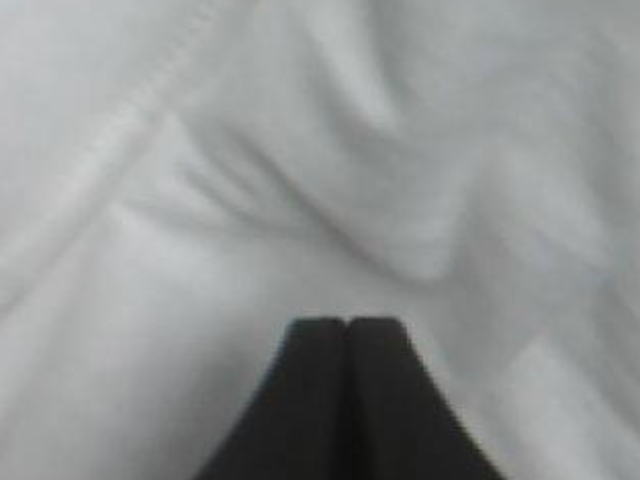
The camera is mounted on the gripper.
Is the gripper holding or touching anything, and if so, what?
The gripper does not appear to be holding anything, and it is unclear whether its tips are touching the surface beyond them.

what depth is point (240, 429) at
No need to be exact.
around 0.09 m

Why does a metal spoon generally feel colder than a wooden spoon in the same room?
Metal conducts heat away from the hand more quickly than wood does.

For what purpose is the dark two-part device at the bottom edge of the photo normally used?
Gripping and picking up objects.

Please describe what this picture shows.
The picture shows a blurry close-up of wrinkled, pale grey or white fabric with a raised seam-like line at the upper left, and a pair of dark gripper fingers at the bottom centre.

What is the depth value of the point at (346, 336)? No need to be exact.
around 0.11 m

